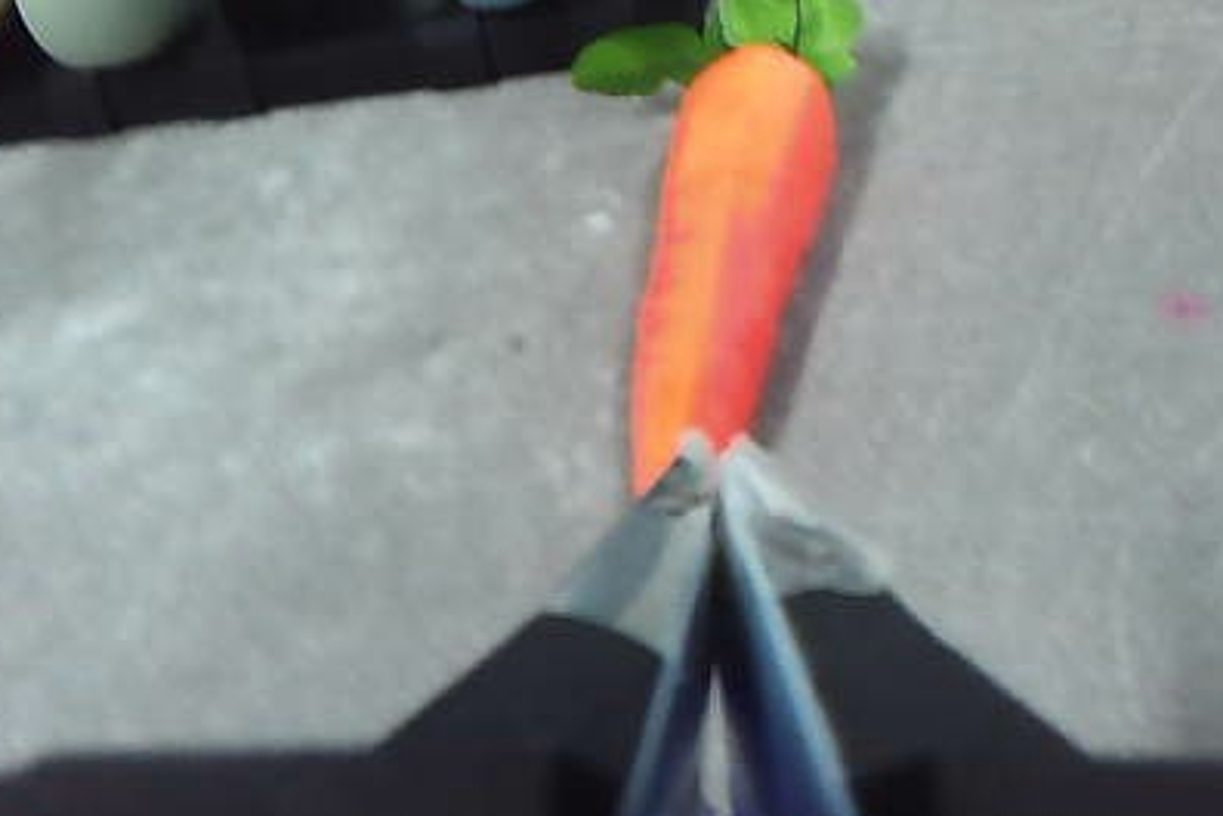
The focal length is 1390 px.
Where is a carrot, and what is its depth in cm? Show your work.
Position in the image: (752, 159)
Edges: (652, 257), (793, 290)
Size in the image = √((793 - 652)² + (290 - 257)²) = 145 px
True size ≈ 3.3 cm
Depth = focal length × true size / size in the image = 1390 × 3.3 / 145 = 31.6 cm
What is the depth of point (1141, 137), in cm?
34.5
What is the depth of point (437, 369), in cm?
35.1
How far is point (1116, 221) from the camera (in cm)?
32.3
